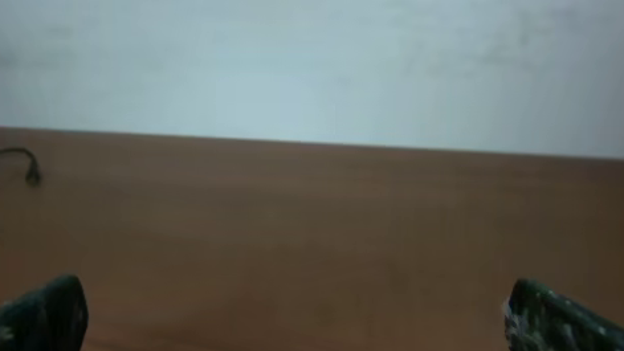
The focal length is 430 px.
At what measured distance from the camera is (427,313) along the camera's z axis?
0.365 m

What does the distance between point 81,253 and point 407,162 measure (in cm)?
41.7

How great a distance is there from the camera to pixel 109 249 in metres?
0.446

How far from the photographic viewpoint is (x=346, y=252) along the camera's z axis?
17.14 inches

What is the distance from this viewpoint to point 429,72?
58.5cm

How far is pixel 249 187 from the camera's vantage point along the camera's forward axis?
21.81 inches

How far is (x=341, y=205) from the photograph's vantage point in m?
0.512

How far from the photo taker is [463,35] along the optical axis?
55.5 centimetres

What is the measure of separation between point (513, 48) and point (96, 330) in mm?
563

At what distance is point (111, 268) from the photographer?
0.421m

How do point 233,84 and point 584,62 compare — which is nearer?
point 584,62

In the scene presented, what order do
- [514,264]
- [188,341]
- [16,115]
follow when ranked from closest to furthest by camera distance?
[188,341], [514,264], [16,115]

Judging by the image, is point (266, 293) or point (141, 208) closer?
point (266, 293)

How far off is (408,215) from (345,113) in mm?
207

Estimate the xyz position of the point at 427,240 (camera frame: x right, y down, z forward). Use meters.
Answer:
(0.118, 0.066, 0.451)

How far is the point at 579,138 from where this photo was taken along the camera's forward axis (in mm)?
594

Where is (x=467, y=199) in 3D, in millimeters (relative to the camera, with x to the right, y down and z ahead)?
(183, 28, 518)

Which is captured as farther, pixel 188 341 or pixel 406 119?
pixel 406 119

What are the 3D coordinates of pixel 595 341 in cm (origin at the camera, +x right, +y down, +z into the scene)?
(4.5, 2.6, 7.2)

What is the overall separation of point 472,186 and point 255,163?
290mm

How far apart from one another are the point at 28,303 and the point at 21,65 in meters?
0.794

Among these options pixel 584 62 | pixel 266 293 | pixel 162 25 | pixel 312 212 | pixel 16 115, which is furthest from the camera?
pixel 16 115

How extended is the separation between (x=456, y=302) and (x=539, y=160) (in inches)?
12.62
